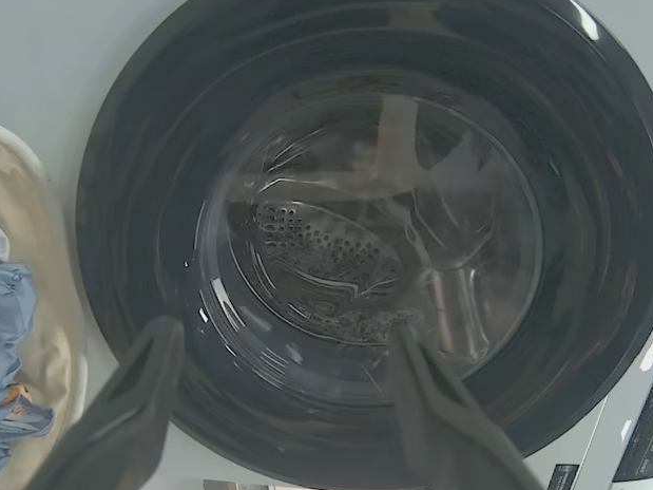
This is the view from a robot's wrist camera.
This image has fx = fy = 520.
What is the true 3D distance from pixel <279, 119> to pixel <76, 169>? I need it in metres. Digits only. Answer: 0.183
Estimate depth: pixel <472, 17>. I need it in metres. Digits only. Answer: 0.355
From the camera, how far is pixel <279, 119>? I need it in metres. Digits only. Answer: 0.436
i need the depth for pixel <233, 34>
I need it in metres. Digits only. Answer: 0.370
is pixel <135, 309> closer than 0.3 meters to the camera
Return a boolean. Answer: False
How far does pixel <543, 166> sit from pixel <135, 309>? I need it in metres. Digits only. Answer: 0.365
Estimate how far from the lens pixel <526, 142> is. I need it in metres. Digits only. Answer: 0.416
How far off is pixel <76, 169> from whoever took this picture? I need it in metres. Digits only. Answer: 0.451
